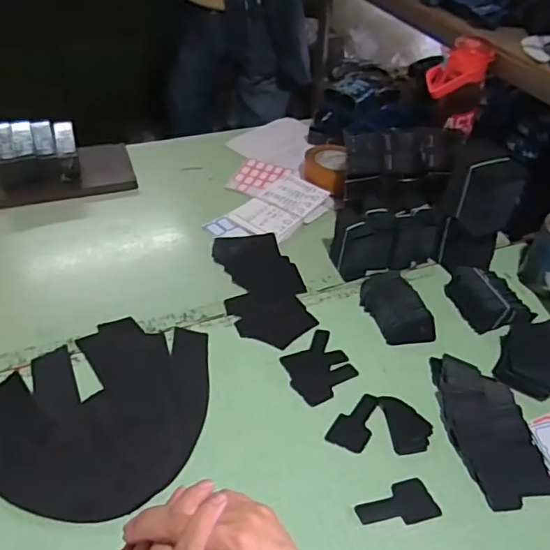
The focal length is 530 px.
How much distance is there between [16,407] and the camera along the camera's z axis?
0.639 m

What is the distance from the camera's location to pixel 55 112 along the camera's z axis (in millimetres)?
1840

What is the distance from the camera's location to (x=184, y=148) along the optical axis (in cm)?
109.6

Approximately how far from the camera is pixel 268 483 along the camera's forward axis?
58.6 cm

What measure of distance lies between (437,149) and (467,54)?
15.6 centimetres

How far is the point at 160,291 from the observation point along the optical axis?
80.0 centimetres

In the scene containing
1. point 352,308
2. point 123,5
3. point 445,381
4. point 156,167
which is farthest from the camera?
point 123,5

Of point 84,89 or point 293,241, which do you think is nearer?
point 293,241

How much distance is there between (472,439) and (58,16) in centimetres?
169.4

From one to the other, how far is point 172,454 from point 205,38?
3.623ft

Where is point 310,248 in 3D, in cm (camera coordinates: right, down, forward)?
(6.0, -4.5, 88.3)

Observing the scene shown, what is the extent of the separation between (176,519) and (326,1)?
1.250 m

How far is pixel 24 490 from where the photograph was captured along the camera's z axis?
565 millimetres

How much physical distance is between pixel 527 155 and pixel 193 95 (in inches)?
36.70

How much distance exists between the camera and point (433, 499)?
581 millimetres

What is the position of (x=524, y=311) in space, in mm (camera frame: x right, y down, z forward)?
(361, 53, 771)

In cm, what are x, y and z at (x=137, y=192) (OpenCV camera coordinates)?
(-25.3, -15.0, 97.5)

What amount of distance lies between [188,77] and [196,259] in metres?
0.797

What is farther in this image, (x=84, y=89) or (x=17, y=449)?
(x=84, y=89)

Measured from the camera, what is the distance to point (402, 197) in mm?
871

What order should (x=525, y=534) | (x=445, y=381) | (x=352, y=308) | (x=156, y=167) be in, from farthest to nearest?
1. (x=156, y=167)
2. (x=352, y=308)
3. (x=445, y=381)
4. (x=525, y=534)

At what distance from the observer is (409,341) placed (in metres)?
0.742

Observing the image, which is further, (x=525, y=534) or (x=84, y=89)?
(x=84, y=89)
